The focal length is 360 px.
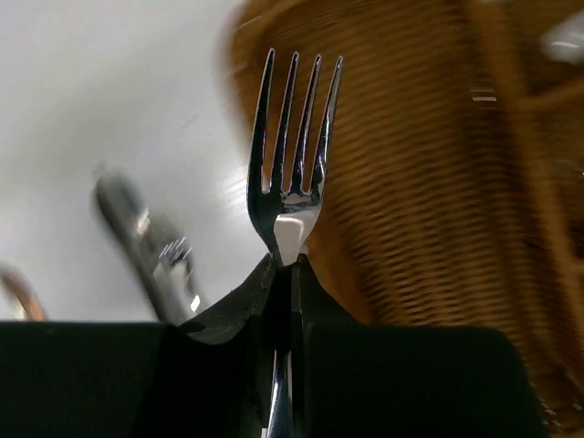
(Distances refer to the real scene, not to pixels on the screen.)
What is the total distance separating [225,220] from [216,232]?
0.041 ft

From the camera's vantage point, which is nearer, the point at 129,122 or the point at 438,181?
the point at 438,181

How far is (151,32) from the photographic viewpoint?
0.252 metres

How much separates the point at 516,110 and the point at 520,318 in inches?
5.78

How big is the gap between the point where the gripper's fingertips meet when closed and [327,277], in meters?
0.059

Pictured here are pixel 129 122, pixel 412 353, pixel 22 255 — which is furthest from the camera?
pixel 22 255

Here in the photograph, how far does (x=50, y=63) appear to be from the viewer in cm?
27.3

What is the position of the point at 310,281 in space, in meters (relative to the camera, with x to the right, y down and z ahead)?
(0.003, 0.020, 0.111)

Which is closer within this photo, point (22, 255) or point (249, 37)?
point (249, 37)

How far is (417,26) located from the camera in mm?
211

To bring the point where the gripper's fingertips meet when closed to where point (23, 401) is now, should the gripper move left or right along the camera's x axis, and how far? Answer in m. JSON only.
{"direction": "left", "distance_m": 0.017}

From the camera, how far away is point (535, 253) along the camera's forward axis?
0.224 metres

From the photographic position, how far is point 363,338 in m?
0.033

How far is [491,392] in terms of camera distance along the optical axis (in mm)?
30

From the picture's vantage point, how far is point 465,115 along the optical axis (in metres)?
0.216

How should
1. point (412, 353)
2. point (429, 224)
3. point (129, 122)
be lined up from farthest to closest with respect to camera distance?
point (129, 122) > point (429, 224) > point (412, 353)

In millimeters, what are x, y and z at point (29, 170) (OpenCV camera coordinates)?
(-228, -39, 299)

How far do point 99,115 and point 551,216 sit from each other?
1.002ft

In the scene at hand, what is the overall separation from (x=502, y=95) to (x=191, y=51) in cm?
19.9

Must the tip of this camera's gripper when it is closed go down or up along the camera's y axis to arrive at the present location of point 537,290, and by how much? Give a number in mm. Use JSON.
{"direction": "down", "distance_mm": 29}

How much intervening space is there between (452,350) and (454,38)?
0.733 feet

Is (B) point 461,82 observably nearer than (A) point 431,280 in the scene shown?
Yes

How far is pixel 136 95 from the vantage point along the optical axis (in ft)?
0.869

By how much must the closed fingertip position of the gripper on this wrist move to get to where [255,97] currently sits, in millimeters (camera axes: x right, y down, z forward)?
(-17, -81, 36)

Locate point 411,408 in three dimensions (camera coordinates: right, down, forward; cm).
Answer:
(0.9, 1.6, 2.9)

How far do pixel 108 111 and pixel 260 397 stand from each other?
0.883 ft

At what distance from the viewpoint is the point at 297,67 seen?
222mm
